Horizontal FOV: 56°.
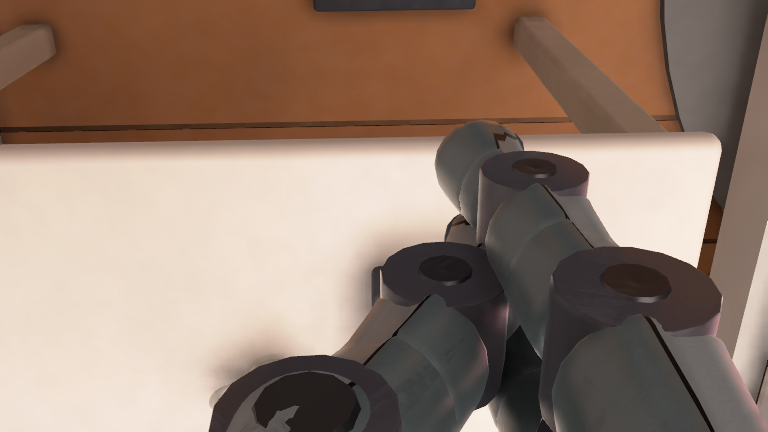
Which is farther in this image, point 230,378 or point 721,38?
point 721,38

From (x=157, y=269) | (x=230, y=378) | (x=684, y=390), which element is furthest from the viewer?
(x=230, y=378)

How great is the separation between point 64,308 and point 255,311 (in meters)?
0.202

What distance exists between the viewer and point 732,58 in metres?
1.404

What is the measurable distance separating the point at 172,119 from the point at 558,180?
56.74 inches

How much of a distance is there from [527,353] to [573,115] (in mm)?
931

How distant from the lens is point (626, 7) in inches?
54.30

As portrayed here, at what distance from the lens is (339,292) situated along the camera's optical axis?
30.27 inches

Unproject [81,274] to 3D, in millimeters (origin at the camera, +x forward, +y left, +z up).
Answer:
(752, 314, -61)

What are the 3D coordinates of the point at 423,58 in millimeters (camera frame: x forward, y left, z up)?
(1415, -77, 308)

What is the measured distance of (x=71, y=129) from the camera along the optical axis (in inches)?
57.90

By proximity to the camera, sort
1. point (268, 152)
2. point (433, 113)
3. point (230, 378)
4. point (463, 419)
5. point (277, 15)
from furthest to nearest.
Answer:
point (433, 113)
point (277, 15)
point (230, 378)
point (268, 152)
point (463, 419)

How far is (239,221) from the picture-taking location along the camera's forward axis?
72.9 cm

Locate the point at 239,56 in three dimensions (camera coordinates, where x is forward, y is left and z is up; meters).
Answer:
(1.405, 0.281, 0.310)

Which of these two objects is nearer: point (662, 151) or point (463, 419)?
point (463, 419)

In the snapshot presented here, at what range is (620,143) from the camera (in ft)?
2.313

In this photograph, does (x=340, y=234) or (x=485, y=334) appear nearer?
(x=485, y=334)

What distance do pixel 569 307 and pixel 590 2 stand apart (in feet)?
4.638

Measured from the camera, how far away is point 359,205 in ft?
2.373

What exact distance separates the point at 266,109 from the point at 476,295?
1.399 meters

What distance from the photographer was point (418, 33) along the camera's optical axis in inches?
54.84

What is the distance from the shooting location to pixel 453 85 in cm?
144.0

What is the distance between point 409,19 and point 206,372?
0.829 m
